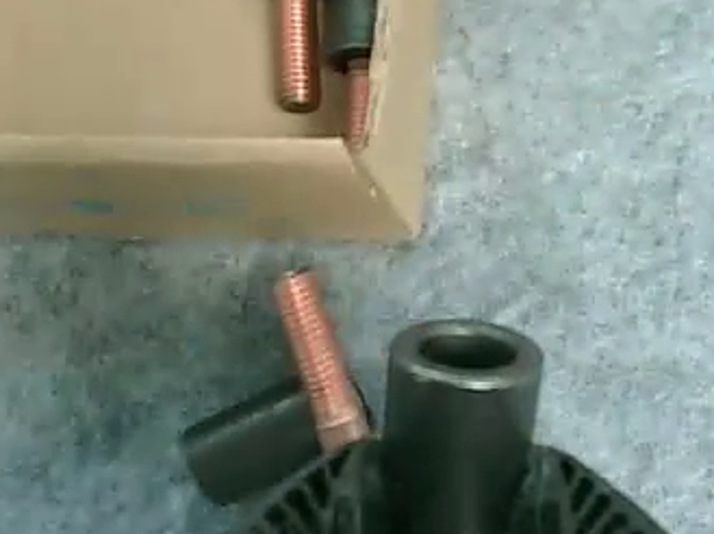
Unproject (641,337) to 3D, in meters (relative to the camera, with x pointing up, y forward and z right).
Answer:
(-0.014, 0.193, 0.057)

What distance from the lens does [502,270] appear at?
205mm

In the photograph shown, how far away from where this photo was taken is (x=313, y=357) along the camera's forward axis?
185 mm

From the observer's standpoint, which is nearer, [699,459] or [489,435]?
[489,435]

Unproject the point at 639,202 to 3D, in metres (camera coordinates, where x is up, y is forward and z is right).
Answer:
(0.014, 0.199, 0.059)

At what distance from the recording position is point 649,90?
204 mm

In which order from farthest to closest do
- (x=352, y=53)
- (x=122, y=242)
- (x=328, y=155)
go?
(x=122, y=242) → (x=352, y=53) → (x=328, y=155)

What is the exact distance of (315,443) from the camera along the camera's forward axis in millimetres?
195

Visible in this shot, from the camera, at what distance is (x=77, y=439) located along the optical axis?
0.225m

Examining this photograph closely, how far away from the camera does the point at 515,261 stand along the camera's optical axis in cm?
20.5

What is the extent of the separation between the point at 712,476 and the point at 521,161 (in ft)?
0.252

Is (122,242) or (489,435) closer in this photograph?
(489,435)

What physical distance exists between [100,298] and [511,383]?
142mm

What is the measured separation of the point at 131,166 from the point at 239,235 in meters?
0.046

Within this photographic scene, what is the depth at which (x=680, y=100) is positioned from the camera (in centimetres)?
20.2

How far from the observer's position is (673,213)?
19.7cm

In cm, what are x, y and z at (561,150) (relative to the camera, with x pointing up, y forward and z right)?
(2.5, 20.7, 4.4)

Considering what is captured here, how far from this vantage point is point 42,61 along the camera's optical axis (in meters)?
0.250

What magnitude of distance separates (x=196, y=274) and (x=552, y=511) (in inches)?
5.21

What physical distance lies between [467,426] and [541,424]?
0.282 ft

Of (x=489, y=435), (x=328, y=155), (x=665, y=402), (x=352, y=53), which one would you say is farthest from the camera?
(x=352, y=53)

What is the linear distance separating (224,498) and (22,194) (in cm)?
7.2
